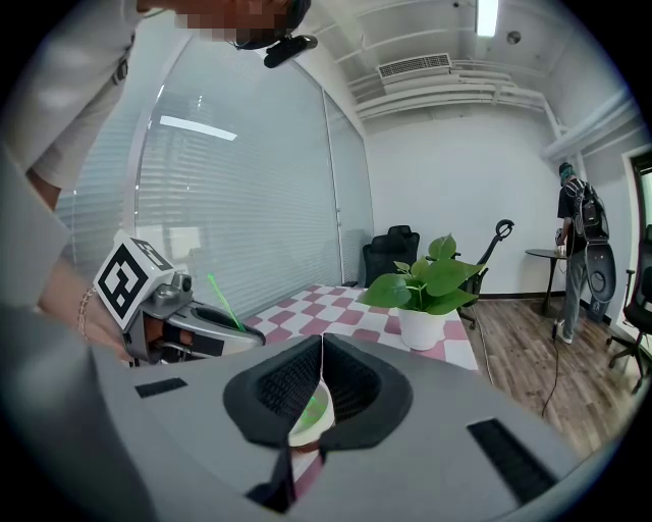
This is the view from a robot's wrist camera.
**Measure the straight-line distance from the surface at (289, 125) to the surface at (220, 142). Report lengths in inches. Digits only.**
18.2

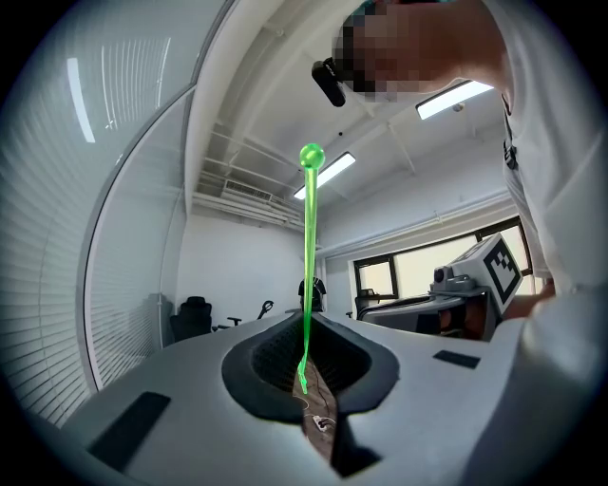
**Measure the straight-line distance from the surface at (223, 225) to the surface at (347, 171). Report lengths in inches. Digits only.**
105.2

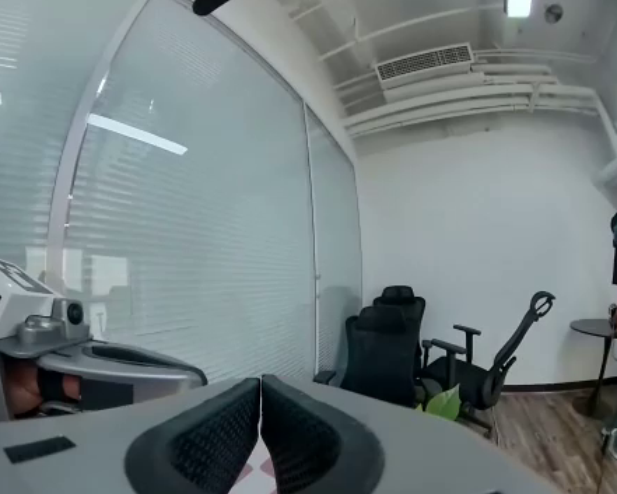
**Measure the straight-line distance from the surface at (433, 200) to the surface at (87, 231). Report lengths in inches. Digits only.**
99.1

